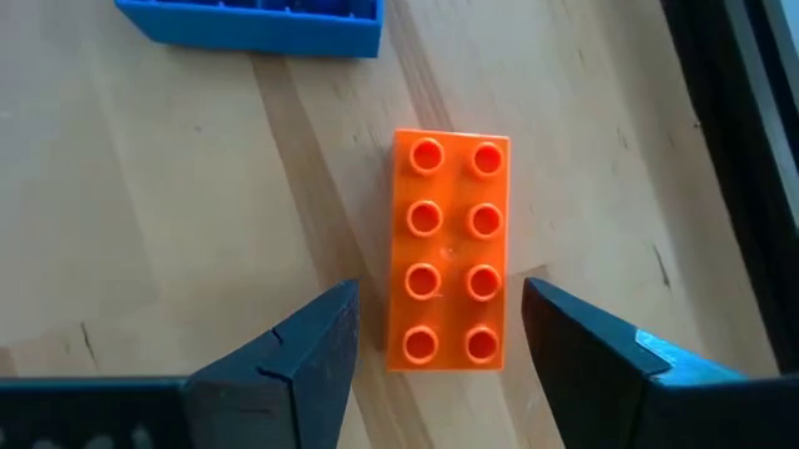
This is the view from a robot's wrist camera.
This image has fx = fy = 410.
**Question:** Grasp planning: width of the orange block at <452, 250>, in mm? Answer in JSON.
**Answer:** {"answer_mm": 31}

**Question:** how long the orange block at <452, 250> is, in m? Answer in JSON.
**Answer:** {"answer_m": 0.062}

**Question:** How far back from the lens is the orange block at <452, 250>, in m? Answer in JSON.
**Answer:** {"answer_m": 0.106}

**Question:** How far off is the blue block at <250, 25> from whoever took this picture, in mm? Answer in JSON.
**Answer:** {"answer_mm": 106}

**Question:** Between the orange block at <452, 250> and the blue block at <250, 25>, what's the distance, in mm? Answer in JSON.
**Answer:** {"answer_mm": 80}

